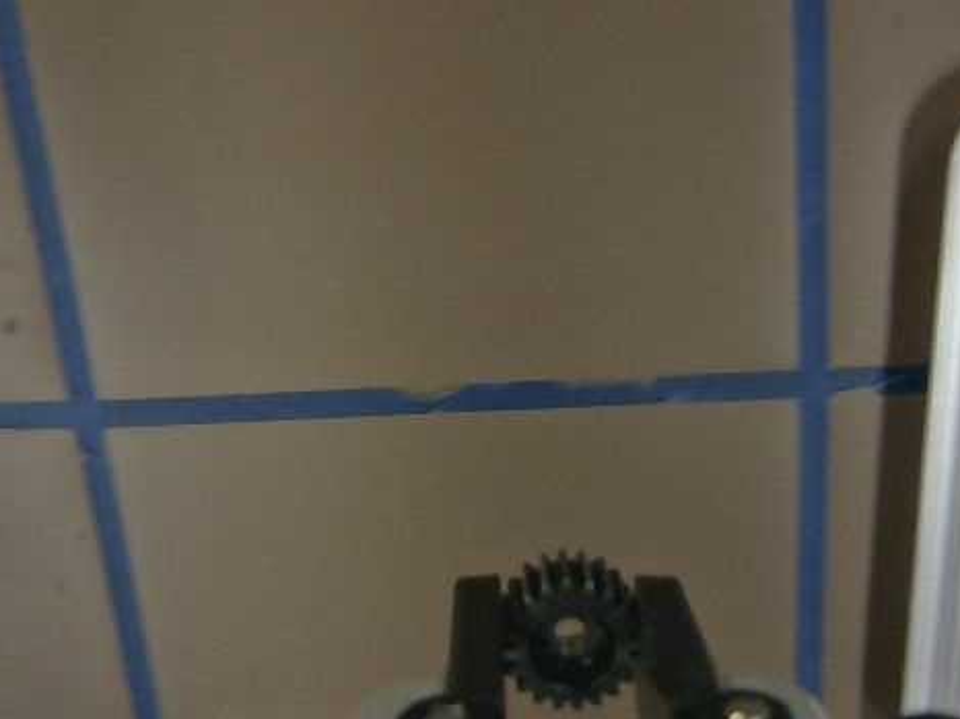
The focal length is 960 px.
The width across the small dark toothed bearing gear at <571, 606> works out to 18 mm.
